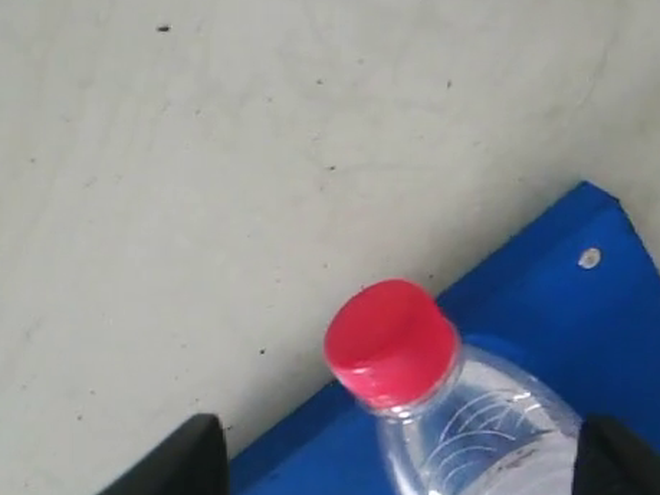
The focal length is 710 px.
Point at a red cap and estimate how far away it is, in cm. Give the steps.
Location: (388, 338)
Edges: (349, 299), (433, 391)
Span in pixels = sqrt((433 - 349)^2 + (391 - 299)^2) = 125 px
True span ≈ 3.4 cm
Distance = focal length * true span / span in pixels = 710 * 3.4 / 125 = 19.3 cm
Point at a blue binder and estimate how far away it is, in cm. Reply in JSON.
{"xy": [601, 351], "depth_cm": 25.8}
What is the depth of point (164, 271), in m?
0.225
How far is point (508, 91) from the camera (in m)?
0.232
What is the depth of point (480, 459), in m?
0.206
